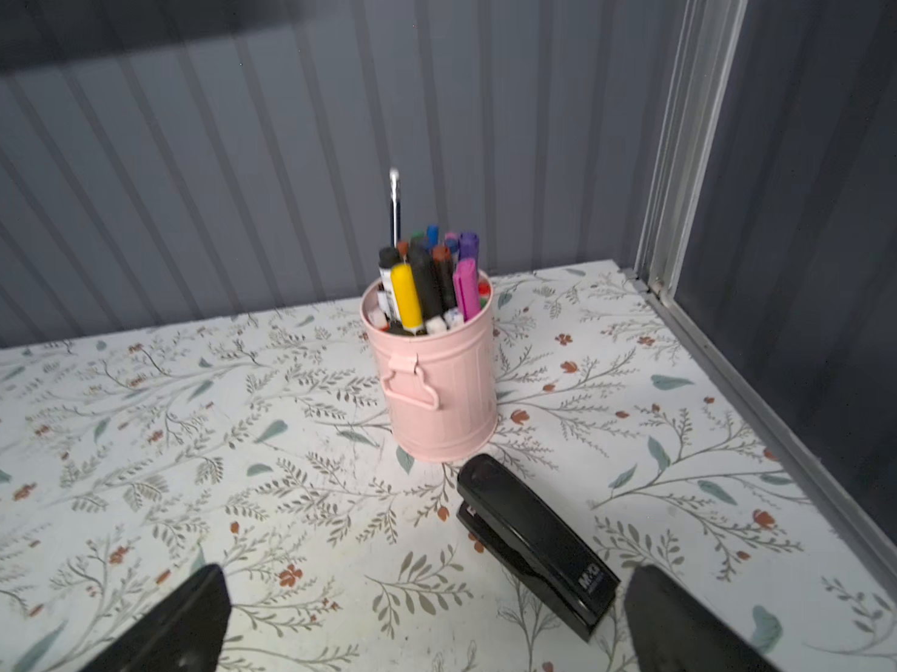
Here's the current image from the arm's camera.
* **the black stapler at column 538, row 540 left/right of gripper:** Right
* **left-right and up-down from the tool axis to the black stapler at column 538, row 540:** Right by 5.4 cm, then down by 9.2 cm
